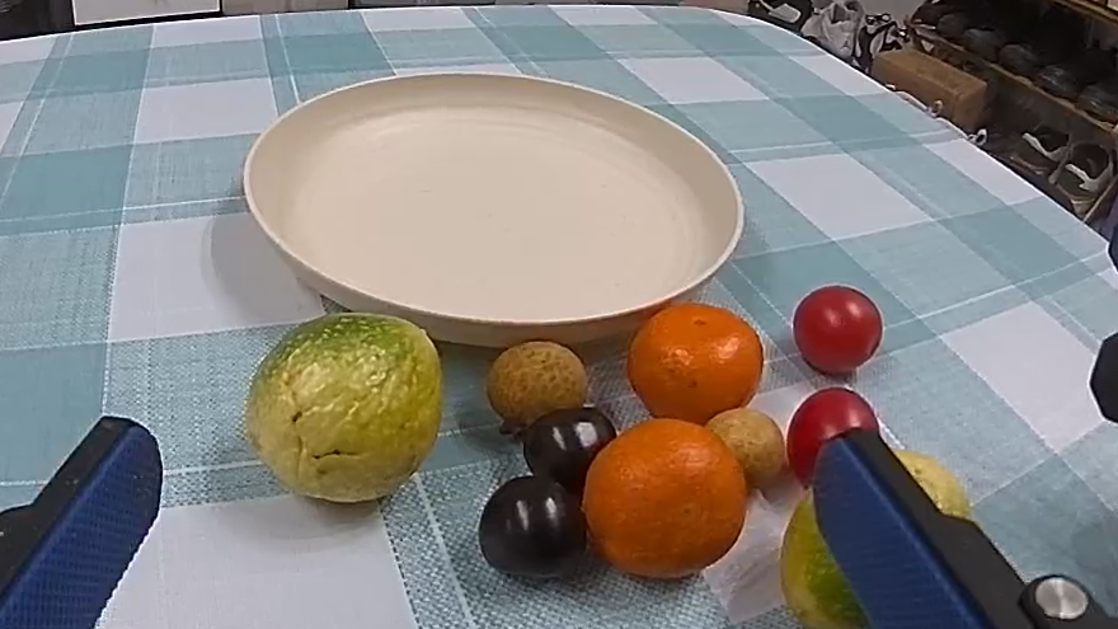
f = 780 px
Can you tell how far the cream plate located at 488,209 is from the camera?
32.9 centimeters
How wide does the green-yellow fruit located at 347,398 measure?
4.8 centimeters
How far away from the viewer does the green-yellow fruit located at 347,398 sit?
17.8 centimeters
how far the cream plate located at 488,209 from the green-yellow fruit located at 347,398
16.1 centimeters
